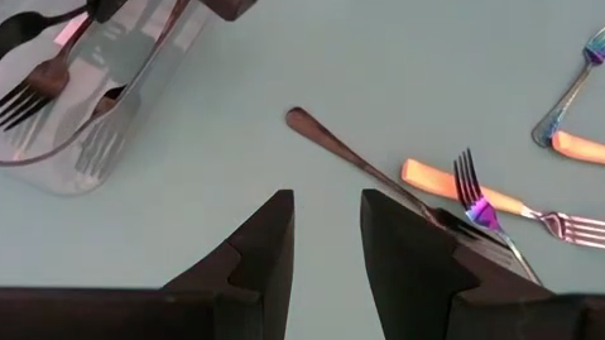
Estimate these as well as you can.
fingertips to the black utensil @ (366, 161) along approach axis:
215 millimetres
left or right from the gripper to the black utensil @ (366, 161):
right
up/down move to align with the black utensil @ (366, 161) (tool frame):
down: 81 millimetres
